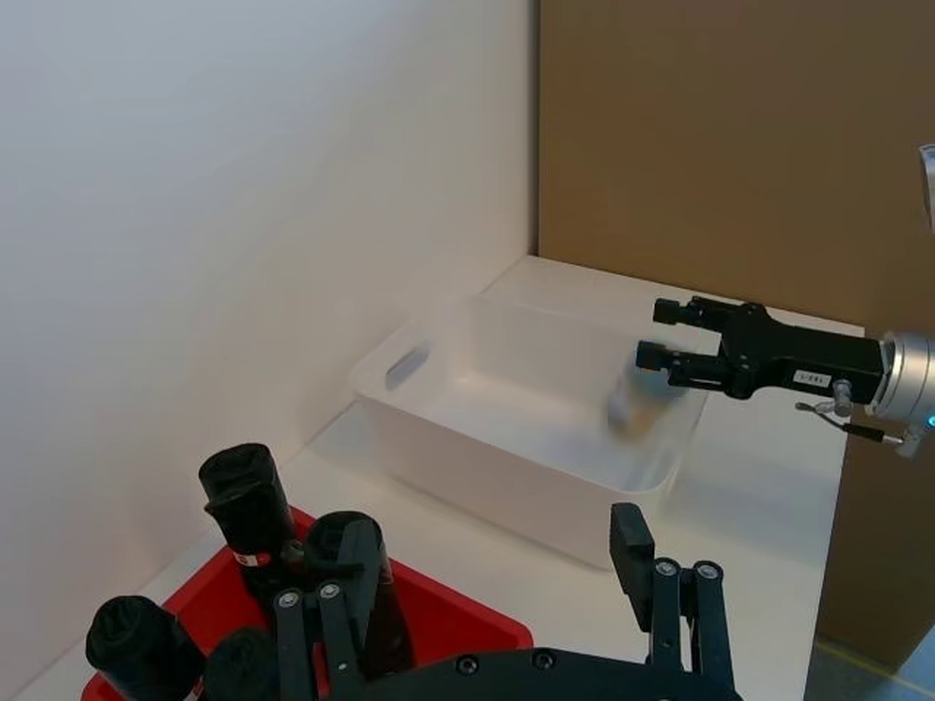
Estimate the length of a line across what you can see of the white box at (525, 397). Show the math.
Real span ≈ 22.0 cm
Opposite edges: (475, 513), (562, 314)
Apparent span = √((562 - 475)² + (513 - 314)²) = 217 px
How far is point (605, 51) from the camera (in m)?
0.774
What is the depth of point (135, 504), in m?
0.470
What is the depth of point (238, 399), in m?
0.534
